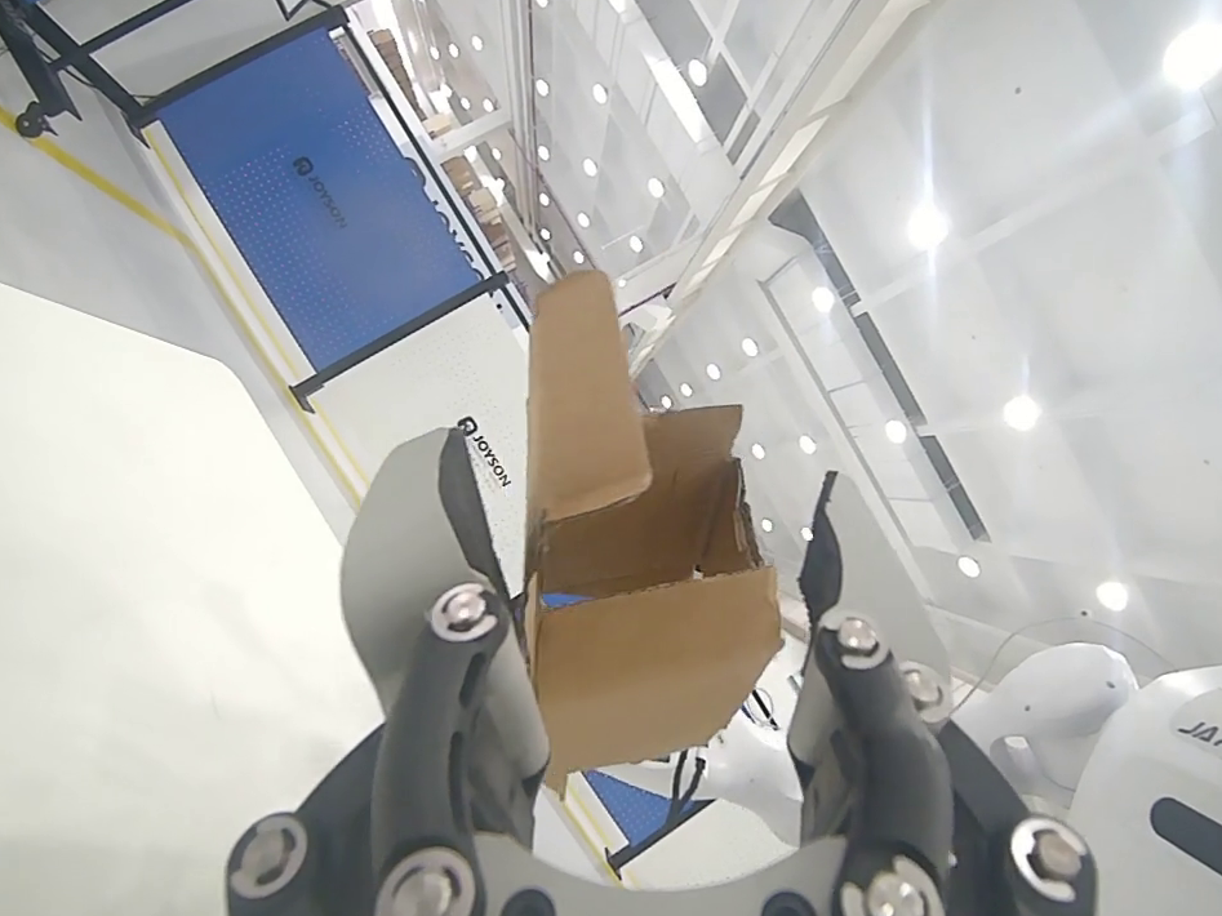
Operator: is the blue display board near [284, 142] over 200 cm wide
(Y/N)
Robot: N.
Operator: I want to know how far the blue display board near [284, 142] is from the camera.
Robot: 283.2 cm.
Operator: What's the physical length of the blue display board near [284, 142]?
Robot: 145.1 cm.
